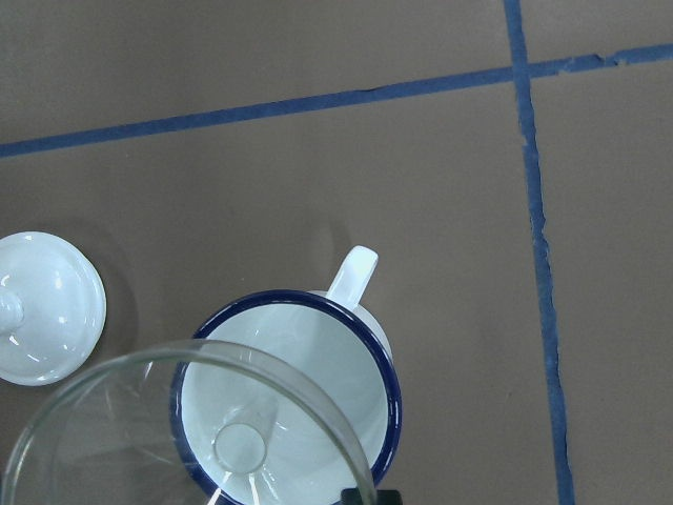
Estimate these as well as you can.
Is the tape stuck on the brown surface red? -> No, the tape on the brown surface is blue.
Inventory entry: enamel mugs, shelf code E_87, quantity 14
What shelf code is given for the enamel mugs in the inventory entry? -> The shelf code given is E_87.
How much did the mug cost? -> The photo can't show what the mug cost, so I can't tell.
Please determine how far apart pixel x=455, y=15 and the point located at x=127, y=422 are. I need it in inches. A rough figure will do. -> 12
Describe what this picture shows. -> A white mug with a dark blue rim and a round white lid-like object sit on a brown surface marked with blue tape, with a clear, round-rimmed object in front partly covering the mug.
